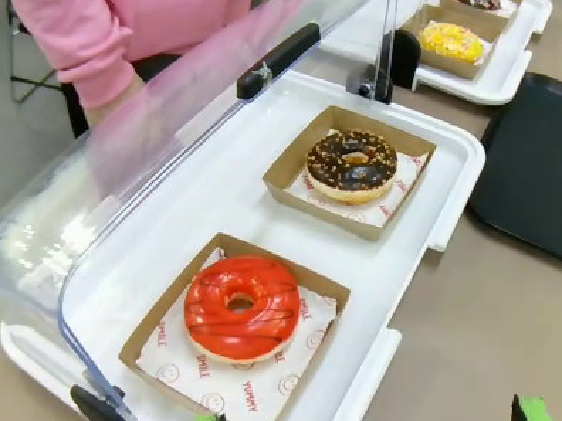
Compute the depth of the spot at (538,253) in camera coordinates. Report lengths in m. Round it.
roughly 0.47 meters
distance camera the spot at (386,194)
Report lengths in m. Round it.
roughly 0.51 meters
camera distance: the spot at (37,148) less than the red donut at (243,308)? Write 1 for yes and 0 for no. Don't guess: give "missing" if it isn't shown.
0
